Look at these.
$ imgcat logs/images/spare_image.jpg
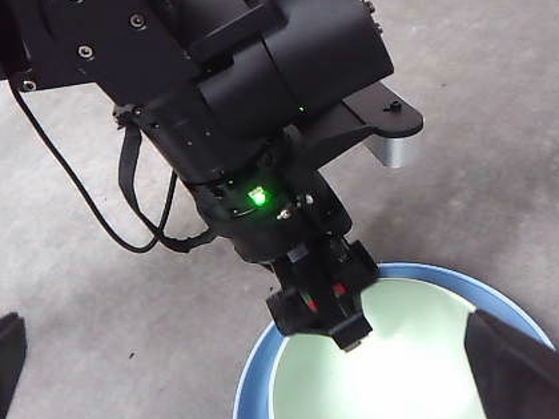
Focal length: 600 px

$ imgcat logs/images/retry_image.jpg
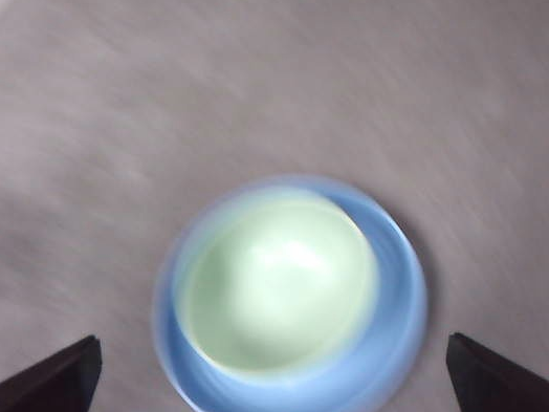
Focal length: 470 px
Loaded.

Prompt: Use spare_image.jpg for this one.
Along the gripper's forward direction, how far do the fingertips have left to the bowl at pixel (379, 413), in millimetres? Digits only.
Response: 187

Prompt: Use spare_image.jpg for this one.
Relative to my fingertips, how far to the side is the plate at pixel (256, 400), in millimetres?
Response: 7 to the right

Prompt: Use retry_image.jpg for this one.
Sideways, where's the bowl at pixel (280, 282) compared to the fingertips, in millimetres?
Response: 5 to the right

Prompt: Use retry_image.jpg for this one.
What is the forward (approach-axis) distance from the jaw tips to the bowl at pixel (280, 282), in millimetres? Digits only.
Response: 237

